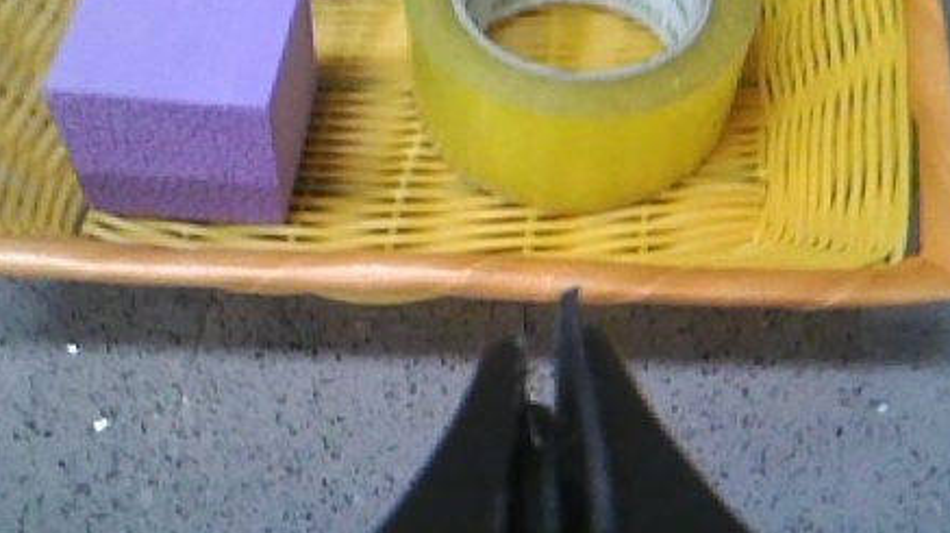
Operator: Looking through the camera, which side of the purple block at (181, 75) does the tape sit on, right or left?
Robot: right
Operator: An arm moving in from the image's right side grabs the first object it reaches horizontally. Which is it, the purple block at (181, 75) or the tape?
Robot: the tape
